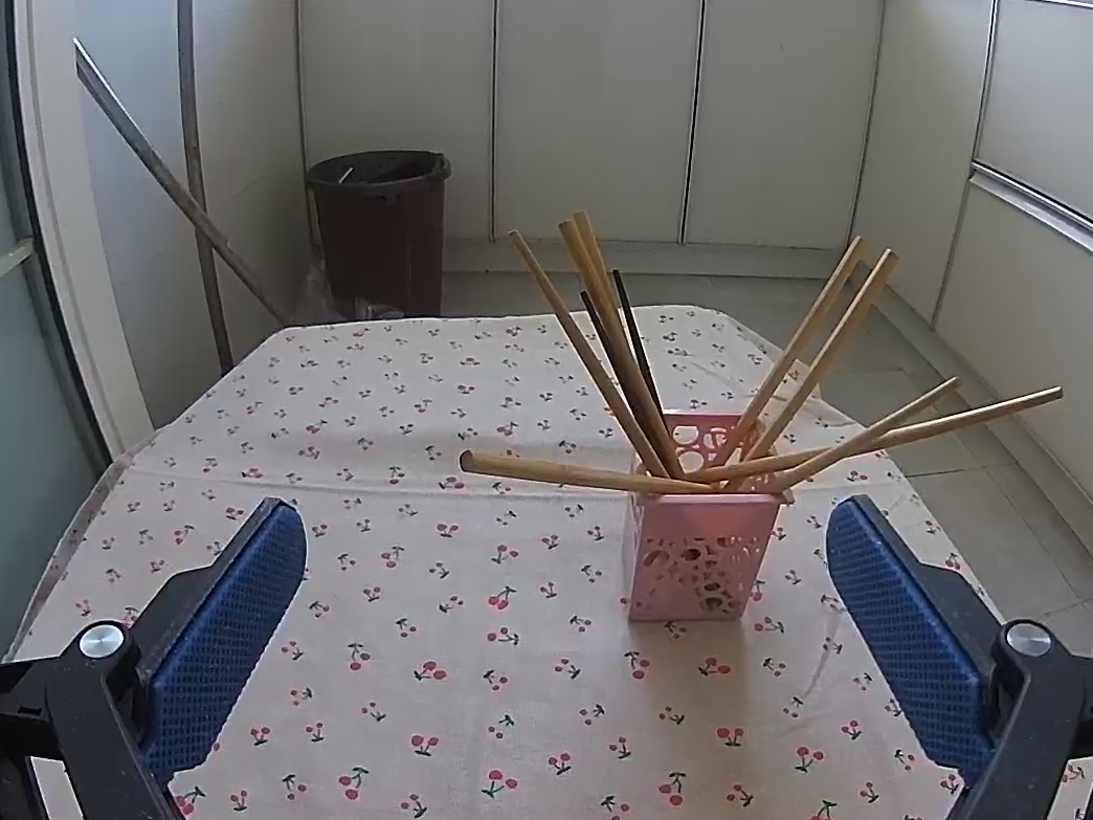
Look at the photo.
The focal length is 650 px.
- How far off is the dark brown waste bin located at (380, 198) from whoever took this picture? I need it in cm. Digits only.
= 99.6
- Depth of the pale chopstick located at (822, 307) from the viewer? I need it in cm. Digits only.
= 33.8
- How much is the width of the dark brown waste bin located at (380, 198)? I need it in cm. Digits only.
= 21.6
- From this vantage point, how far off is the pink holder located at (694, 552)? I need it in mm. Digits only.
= 313
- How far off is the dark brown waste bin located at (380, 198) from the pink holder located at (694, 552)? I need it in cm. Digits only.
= 84.0
